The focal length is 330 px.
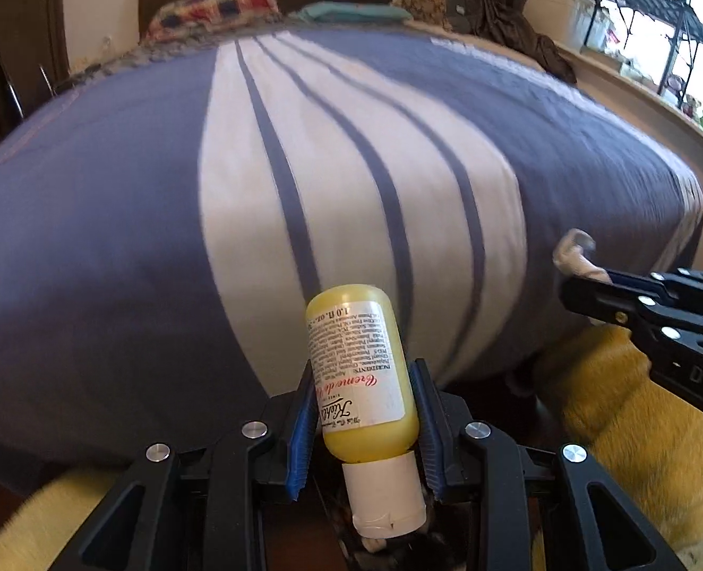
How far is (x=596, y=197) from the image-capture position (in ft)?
0.70

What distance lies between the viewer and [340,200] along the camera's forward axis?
0.529ft

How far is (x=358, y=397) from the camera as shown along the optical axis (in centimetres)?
8.4

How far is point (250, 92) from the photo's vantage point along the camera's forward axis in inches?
10.33

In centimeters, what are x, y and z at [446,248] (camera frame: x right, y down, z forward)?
(5.4, -2.2, 18.1)

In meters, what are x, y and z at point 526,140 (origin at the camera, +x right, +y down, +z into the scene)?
(0.134, -0.113, 0.209)

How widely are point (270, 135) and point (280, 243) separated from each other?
3.14 inches

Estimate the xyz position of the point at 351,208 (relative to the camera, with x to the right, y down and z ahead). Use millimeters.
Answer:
(0, -39, 163)

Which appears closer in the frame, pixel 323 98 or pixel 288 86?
pixel 323 98

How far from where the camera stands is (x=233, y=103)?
0.787 ft

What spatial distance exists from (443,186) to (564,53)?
4.402 ft

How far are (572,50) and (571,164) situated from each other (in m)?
1.30

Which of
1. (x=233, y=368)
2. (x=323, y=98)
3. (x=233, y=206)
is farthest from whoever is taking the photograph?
(x=323, y=98)

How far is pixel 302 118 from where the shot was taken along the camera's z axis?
203mm

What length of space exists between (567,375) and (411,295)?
1.329ft

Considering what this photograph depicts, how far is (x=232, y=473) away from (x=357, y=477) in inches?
1.38

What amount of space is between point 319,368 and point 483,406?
0.60 meters

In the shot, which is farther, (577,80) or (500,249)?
(577,80)

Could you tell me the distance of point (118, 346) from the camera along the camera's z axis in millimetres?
145

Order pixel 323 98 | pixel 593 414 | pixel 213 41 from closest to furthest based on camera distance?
pixel 323 98 < pixel 593 414 < pixel 213 41

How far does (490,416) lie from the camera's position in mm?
566

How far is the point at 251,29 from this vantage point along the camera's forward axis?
97.3cm

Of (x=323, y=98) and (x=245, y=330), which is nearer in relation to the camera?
(x=245, y=330)
